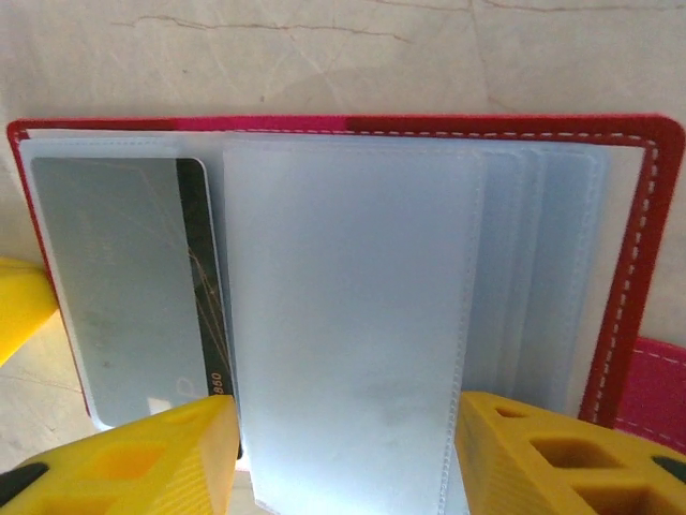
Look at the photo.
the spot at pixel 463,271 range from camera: 8 cm
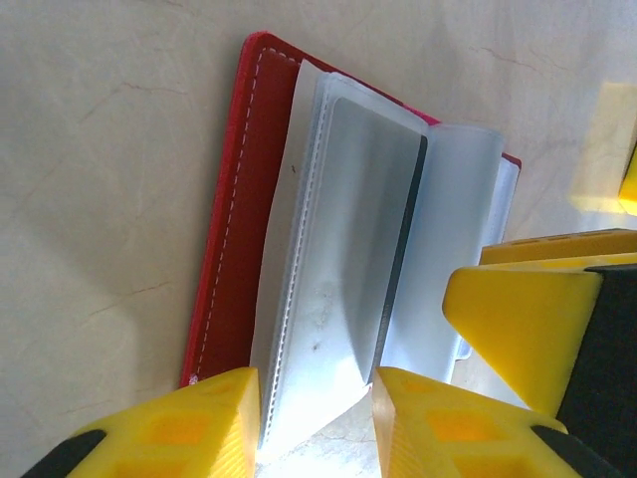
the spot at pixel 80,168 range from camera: 7 cm
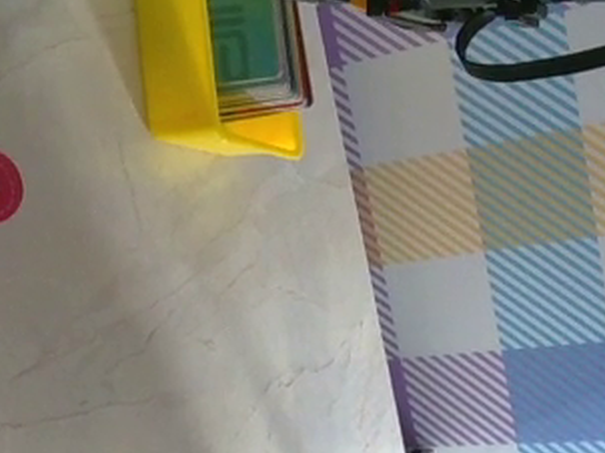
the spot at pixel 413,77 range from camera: 67 cm
